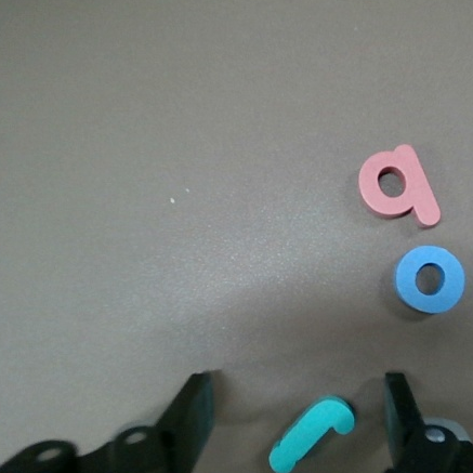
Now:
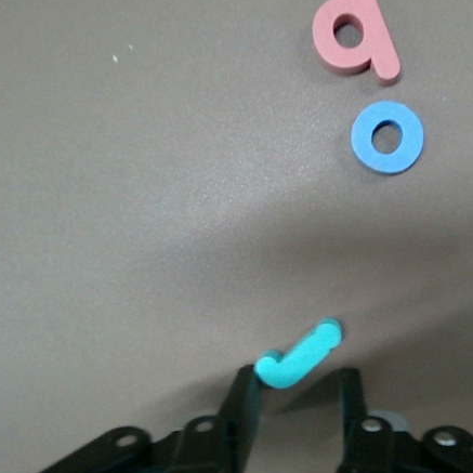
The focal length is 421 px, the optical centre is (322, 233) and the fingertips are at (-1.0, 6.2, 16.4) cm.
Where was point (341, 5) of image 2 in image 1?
[385, 160]
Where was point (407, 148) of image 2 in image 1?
[449, 290]
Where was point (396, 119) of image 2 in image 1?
[438, 262]
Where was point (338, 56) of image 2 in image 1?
[382, 204]
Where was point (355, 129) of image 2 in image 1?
[400, 270]
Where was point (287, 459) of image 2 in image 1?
out of view
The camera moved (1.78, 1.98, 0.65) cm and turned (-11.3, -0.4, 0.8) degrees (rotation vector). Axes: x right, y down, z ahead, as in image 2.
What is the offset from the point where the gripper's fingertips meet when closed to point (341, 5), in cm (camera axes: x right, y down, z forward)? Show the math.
Match in image 1: (385, 160)
Lens distortion: small
Corrected for the turn = (385, 160) rotated by (11.3, 0.4, -0.8) degrees = (390, 69)
Shift in y = 69 - 5 = 64 px
Pixels from centre = 69 - 233 = -164 px
Depth = (focal length * move down - pixels from centre * move ahead) / shift = (421 * 1.98 - (-164) * 0.65) / 64 = (833.58 - (-106.6)) / 64 = 940.18 / 64 = 14.7 cm
Right of the camera = (x - centre x) * depth / focal length = (341 - 322) * 14.7 / 421 = 0.7 cm
Down from the camera = (y - centre y) * depth / focal length = (5 - 233) * 14.7 / 421 = -8.0 cm
Offset = (right, down, depth) - fingertips = (0.7, -8.0, 14.7) - (-1.0, 6.2, 16.4) = (1.7, -14.2, -1.7) cm
Between the fingers? no
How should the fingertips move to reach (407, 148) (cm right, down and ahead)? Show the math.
Match in image 1: (449, 290)
Lens distortion: small
Corrected for the turn = (449, 290) rotated by (11.3, 0.4, -0.8) degrees = (452, 205)
Shift in y = 205 - 148 = 57 px
Pixels from centre = 205 - 233 = -28 px
Depth = (focal length * move down - pixels from centre * move ahead) / shift = (421 * 1.98 - (-28) * 0.65) / 57 = (833.58 - (-18.2)) / 57 = 851.78 / 57 = 14.9 cm
Right of the camera = (x - centre x) * depth / focal length = (407 - 322) * 14.9 / 421 = 3.0 cm
Down from the camera = (y - centre y) * depth / focal length = (148 - 233) * 14.9 / 421 = -3.0 cm
Offset = (right, down, depth) - fingertips = (3.0, -3.0, 14.9) - (-1.0, 6.2, 16.4) = (4.0, -9.2, -1.5) cm
Between the fingers? no
